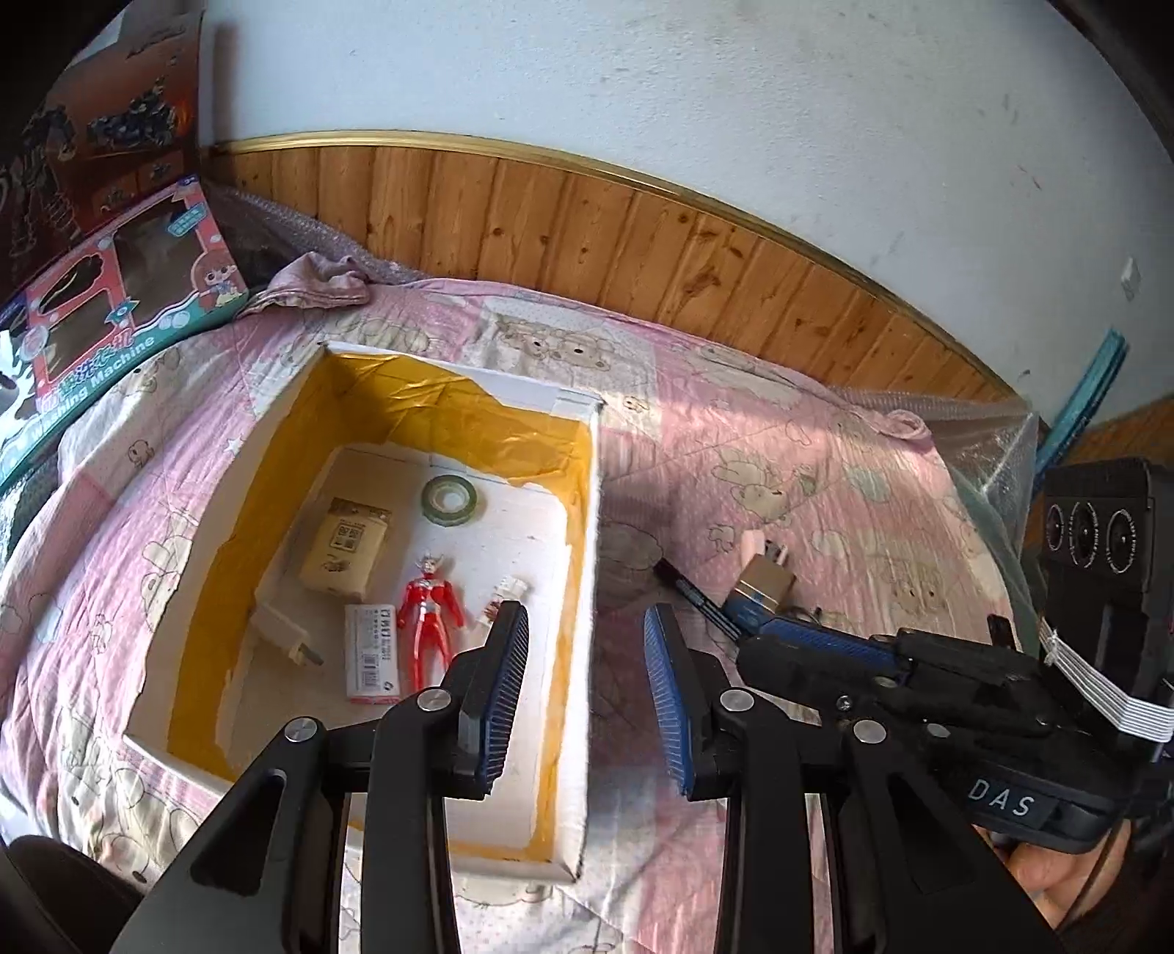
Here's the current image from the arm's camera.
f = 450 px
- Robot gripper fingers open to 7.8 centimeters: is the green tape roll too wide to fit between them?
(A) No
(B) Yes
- (A) No
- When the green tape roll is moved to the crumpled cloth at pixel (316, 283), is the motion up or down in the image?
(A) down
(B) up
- (B) up
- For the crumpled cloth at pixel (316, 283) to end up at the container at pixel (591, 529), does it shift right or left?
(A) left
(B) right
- (B) right
